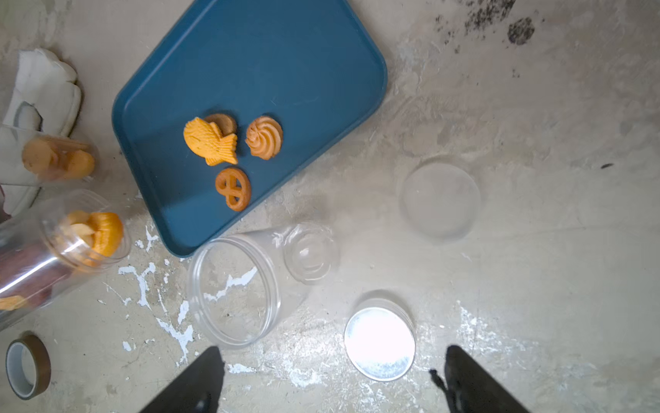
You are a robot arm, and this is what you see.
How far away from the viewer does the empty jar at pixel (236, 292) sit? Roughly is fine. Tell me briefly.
Roughly 153mm.

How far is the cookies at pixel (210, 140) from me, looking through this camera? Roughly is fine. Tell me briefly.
About 267mm.

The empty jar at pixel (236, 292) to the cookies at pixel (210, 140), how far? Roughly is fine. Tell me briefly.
172mm or so.

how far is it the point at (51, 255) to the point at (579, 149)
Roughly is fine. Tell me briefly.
401mm

